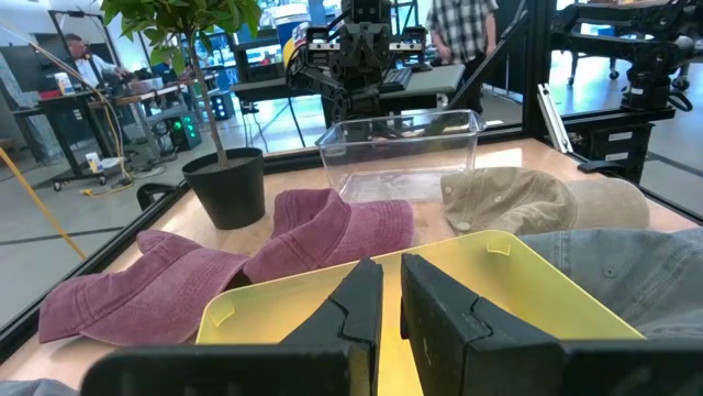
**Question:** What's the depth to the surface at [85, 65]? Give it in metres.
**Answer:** Approximately 3.80 metres.

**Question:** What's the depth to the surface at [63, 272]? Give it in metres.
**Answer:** Approximately 2.36 metres.

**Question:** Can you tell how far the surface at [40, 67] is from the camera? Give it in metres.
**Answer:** Approximately 3.61 metres.

